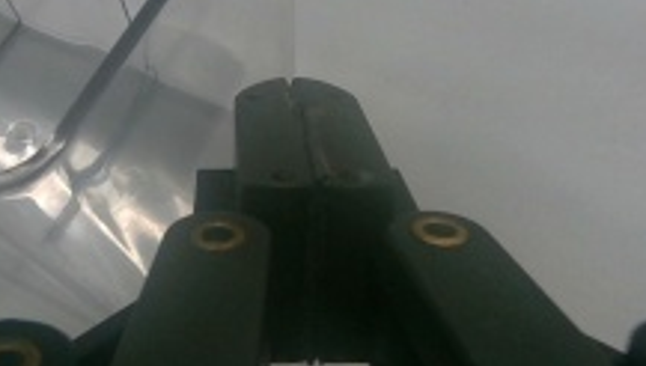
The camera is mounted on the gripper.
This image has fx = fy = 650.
Next: the spot at pixel <561, 316> or the spot at pixel <593, 224>, which is closer to the camera?
[a] the spot at pixel <593, 224>
[b] the spot at pixel <561, 316>
Answer: [b]
Next: the spot at pixel <269, 254> or the spot at pixel <623, 180>, which is closer to the camera?
[a] the spot at pixel <269, 254>
[b] the spot at pixel <623, 180>
Answer: [a]
Could you estimate how far the spot at pixel <445, 183> is from the camera?
[a] 45.5 cm
[b] 15.1 cm
[c] 26.3 cm
Answer: [b]
